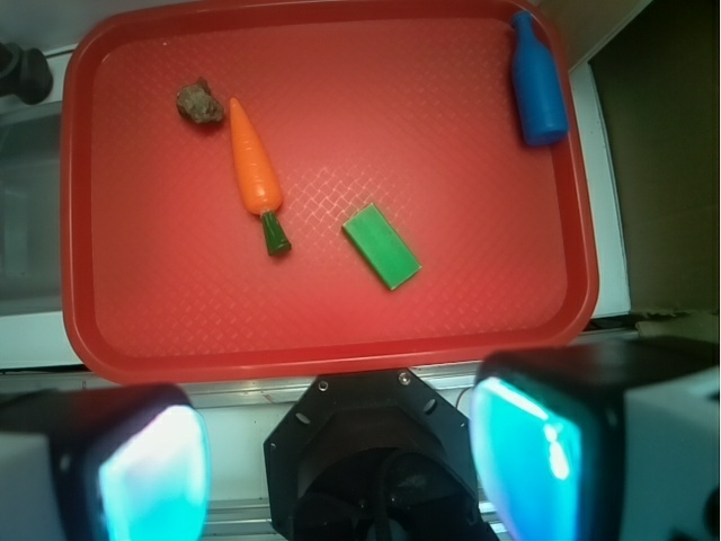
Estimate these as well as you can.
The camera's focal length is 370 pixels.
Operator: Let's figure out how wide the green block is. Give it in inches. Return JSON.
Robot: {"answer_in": 1.2}
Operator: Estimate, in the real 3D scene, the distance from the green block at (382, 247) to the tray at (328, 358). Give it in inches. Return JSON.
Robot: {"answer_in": 3.6}
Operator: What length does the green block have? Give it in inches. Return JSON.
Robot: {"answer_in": 2.5}
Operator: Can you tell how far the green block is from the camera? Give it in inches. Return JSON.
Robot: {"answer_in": 11.0}
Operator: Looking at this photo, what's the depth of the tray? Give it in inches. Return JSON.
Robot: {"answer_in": 10.6}
